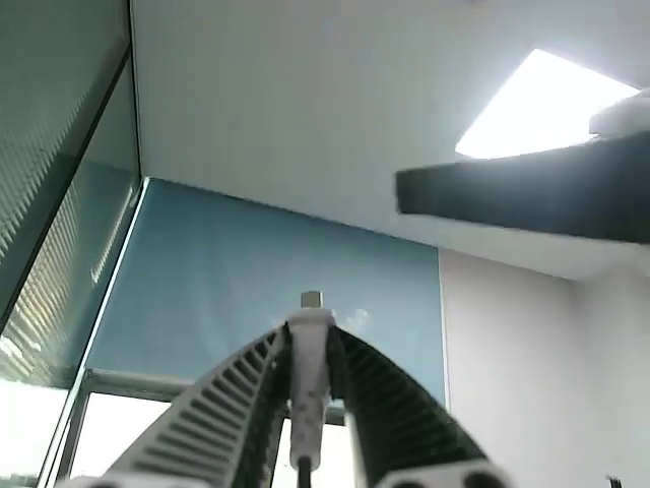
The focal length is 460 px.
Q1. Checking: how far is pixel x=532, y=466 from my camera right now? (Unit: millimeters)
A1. Roughly 2527 mm.

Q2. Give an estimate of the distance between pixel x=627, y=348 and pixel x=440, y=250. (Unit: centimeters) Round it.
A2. Just about 123 cm.

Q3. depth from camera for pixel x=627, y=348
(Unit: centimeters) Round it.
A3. I'd say 272 cm.

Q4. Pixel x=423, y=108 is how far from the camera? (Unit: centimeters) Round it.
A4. The camera is 175 cm from pixel x=423, y=108.

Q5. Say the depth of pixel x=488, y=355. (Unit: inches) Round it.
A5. Approximately 106 in.

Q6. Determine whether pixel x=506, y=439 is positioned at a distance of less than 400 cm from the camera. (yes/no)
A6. yes

